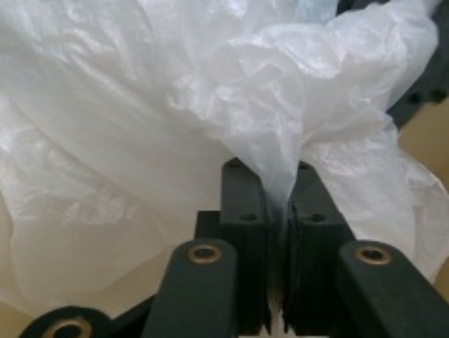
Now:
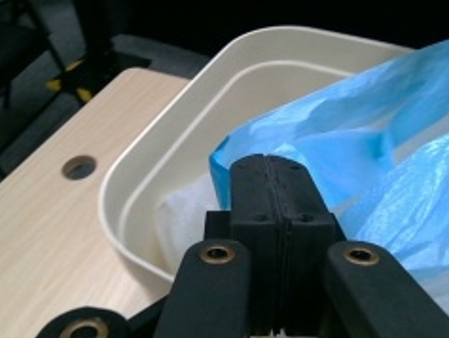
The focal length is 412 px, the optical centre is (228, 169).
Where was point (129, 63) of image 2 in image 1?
hidden
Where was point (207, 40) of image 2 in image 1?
hidden
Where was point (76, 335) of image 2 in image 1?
on the gripper
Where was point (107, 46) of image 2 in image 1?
hidden
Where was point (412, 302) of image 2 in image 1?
on the gripper
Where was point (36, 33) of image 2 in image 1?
out of view
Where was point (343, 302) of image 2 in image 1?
on the gripper
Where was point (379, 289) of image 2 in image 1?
on the gripper
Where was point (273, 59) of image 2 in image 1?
hidden
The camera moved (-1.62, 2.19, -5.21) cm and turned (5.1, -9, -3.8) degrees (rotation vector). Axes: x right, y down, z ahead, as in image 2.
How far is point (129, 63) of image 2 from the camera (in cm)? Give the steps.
Match in image 1: hidden, so can't triangulate
Depth by eye ≈ 181.4 cm
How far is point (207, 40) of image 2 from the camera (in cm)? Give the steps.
Match in image 1: hidden, so can't triangulate
Depth by eye ≈ 161.8 cm
